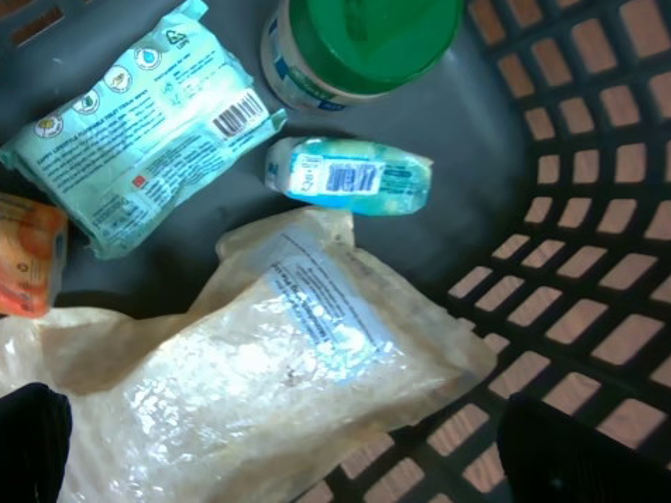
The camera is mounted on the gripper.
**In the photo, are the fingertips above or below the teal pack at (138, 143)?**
below

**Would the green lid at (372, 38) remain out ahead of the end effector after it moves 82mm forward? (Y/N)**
Y

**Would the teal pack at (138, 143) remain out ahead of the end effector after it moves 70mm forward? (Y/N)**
Y

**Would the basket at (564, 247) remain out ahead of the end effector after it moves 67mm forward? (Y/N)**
Y

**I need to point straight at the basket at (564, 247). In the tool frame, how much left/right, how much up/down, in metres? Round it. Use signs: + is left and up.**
-0.15, -0.03

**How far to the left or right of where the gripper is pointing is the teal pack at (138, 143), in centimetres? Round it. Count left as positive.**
6

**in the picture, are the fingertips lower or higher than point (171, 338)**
lower

